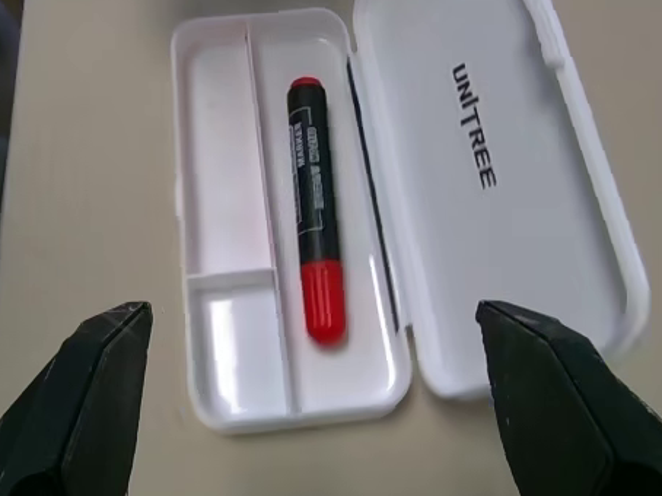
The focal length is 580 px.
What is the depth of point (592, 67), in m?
0.284
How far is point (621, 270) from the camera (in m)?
0.159
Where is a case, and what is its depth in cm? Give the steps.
Position in the image: (458, 70)
Edges: (182, 243), (594, 124)
Size in pixels = √((594 - 182)² + (243 - 124)²) = 429 px
Physical size ≈ 15.9 cm
Depth = focal length · physical size / size in pixels = 580 · 15.9 / 429 = 21.5 cm
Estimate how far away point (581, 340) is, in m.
0.098
